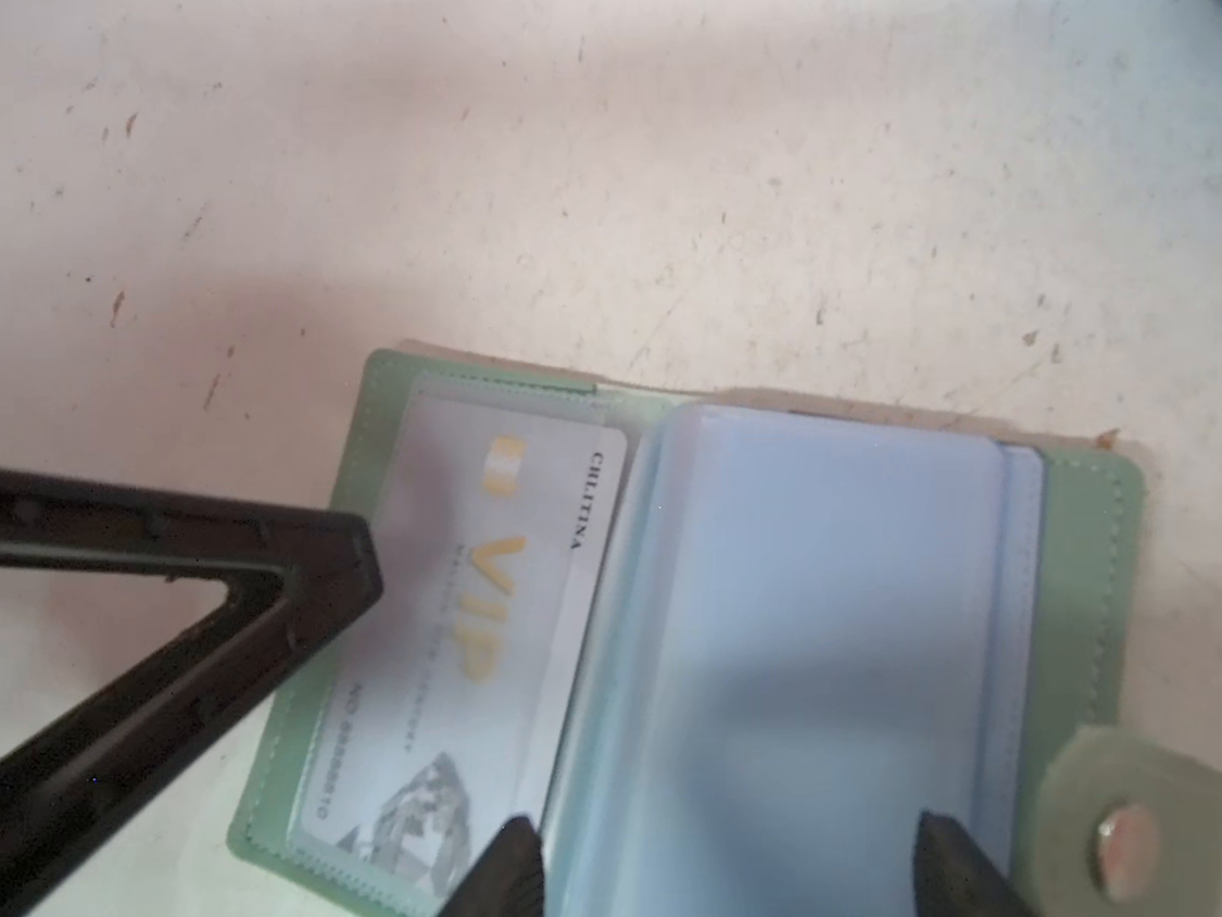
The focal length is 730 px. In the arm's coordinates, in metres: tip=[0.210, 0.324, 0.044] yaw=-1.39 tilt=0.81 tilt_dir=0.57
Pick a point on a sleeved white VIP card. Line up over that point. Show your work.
Sleeved white VIP card: pixel (464, 625)
Spot straight below the gripper: (765, 819)
Gap right in the image ≈ -0.061 m
Gap up in the image ≈ 0.029 m
Image right, in the arm's axes = (cos(yaw), sin(yaw)) = (cos(-1.39), sin(-1.39)) = (0.180, -0.984)
Image up, in the arm's axes = (-sin(yaw), cos(yaw)) = (0.984, 0.180)
Move = gap right × image right + gap up × image up = -0.061 × (0.180, -0.984) + 0.029 × (0.984, 0.180) = (0.018, 0.065) m
Target = tip + move = (0.210, 0.324) + (0.018, 0.065) = (0.228, 0.389) m
Distance to move = √(0.018² + 0.065²) = 0.067 m
Lined up to begin with (within 0.02 m)? 0.067 ≥ 0.02, so no
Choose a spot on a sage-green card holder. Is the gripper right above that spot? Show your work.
Sage-green card holder: pixel (792, 650)
Spot straight below the gripper: (765, 819)
Gap right in the image ≈ 0.005 m
Gap up in the image ≈ 0.024 m
Image right, in the arm's axes = (cos(yaw), sin(yaw)) = (cos(-1.39), sin(-1.39)) = (0.180, -0.984)
Image up, in the arm's axes = (-sin(yaw), cos(yaw)) = (0.984, 0.180)
Move = gap right × image right + gap up × image up = 0.005 × (0.180, -0.984) + 0.024 × (0.984, 0.180) = (0.025, -0.001) m
Target = tip + move = (0.210, 0.324) + (0.025, -0.001) = (0.235, 0.323) m
Distance to move = √(0.025² + (-0.001)²) = 0.025 m
Lined up (within 0.02 m)? 0.025 ≥ 0.02, so no
